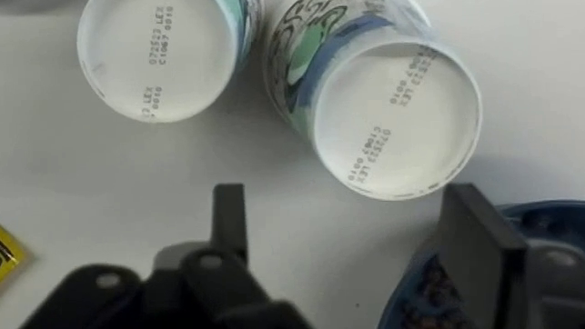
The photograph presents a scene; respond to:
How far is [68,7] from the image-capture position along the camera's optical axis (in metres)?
0.348

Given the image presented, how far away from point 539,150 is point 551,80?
0.041 meters

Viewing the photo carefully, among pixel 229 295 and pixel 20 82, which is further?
pixel 20 82

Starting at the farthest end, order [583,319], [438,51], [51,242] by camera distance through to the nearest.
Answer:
1. [51,242]
2. [438,51]
3. [583,319]

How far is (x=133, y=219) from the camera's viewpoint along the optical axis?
39.3cm

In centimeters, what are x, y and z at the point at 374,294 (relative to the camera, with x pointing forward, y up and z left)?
(42.3, -8.0, -5.0)

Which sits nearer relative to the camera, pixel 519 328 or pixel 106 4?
pixel 519 328

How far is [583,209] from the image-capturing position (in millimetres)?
347

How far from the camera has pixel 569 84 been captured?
1.262ft

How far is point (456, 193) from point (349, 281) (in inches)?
10.37

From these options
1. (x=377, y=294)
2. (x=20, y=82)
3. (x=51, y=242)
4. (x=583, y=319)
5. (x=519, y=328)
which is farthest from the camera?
(x=377, y=294)

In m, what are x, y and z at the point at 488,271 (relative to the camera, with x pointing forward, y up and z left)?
(0.144, -0.022, -0.040)

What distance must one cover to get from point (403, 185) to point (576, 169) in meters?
0.188

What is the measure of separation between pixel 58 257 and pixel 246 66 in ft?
0.539

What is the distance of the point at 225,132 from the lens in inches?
14.93

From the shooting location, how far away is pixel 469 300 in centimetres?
15.5

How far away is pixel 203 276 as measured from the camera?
0.120m

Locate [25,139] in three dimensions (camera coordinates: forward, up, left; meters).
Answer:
(0.371, 0.014, 0.154)

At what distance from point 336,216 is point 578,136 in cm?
14.3

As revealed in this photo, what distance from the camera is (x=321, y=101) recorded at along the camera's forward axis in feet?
0.793

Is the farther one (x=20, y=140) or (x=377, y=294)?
(x=377, y=294)

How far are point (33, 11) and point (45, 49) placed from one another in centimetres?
2.2

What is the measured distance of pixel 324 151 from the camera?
0.249 m
